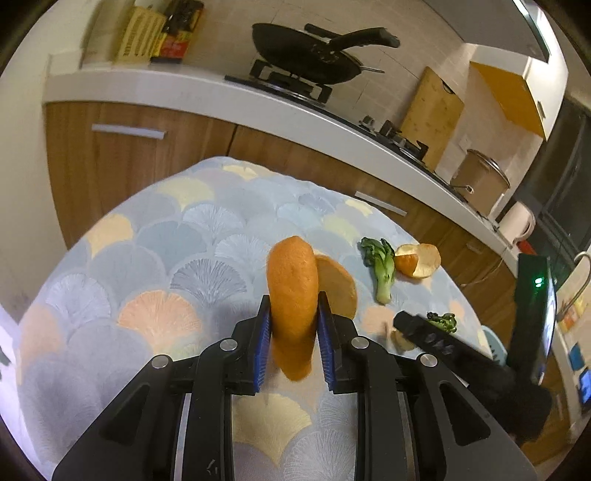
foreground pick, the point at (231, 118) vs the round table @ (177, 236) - the round table @ (177, 236)
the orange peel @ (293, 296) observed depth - 10.3 cm
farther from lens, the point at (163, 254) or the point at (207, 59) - the point at (207, 59)
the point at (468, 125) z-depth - 85.2 cm
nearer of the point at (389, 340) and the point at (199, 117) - the point at (389, 340)
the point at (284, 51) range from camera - 37.2 cm
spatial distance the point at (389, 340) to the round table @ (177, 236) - 21.3 cm
